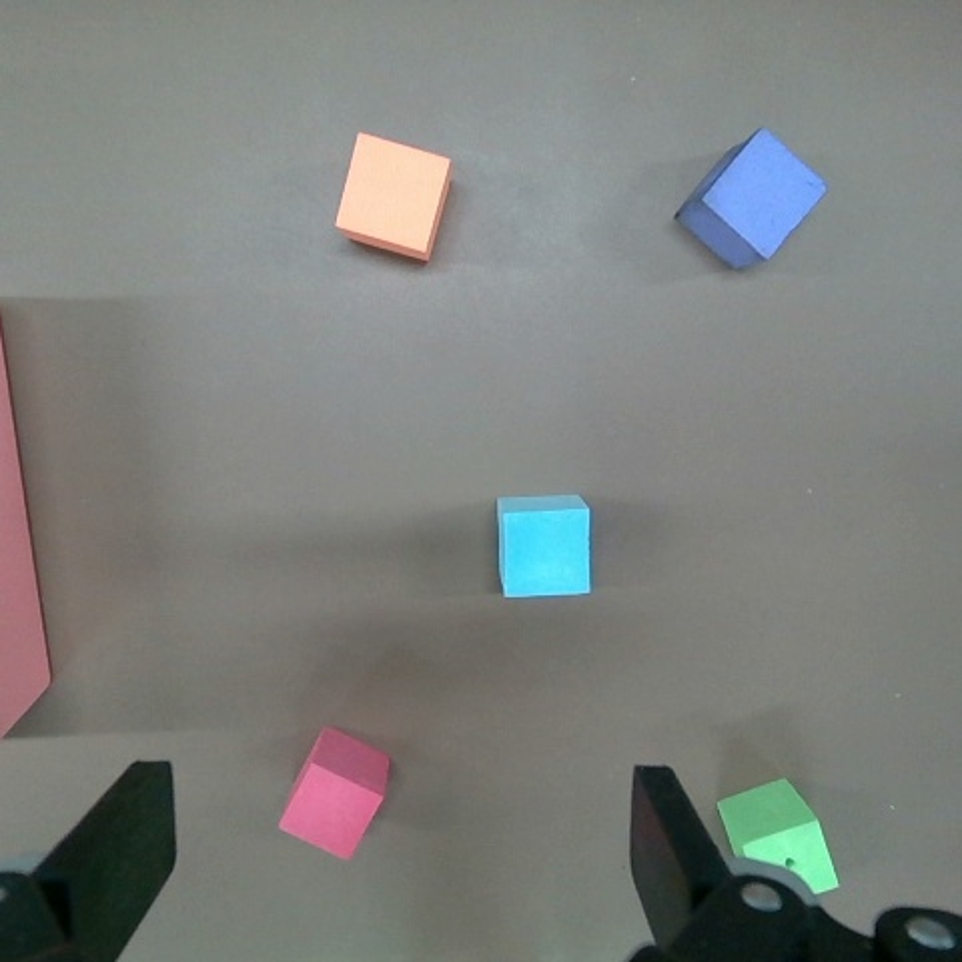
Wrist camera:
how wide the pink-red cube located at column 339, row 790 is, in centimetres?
6.3 cm
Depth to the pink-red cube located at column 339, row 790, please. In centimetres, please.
56.0 cm
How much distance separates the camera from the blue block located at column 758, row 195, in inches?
19.3 in
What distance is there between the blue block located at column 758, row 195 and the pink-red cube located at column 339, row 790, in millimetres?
495 mm
